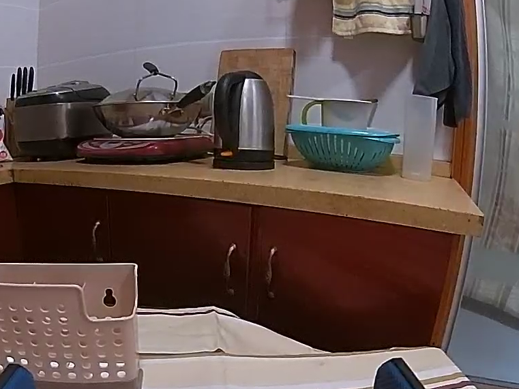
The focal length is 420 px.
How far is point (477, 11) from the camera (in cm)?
86.0
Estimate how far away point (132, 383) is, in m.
0.462
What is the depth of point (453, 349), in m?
1.366
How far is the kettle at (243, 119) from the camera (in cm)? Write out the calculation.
Real size ≈ 13.9 cm
Edges: (213, 120), (273, 119)
Apparent size = √((273 - 213)² + (120 - 119)²) = 60 px
Distance from the camera = focal length × real size / apparent size = 420 × 13.9 / 60 = 97.3 cm
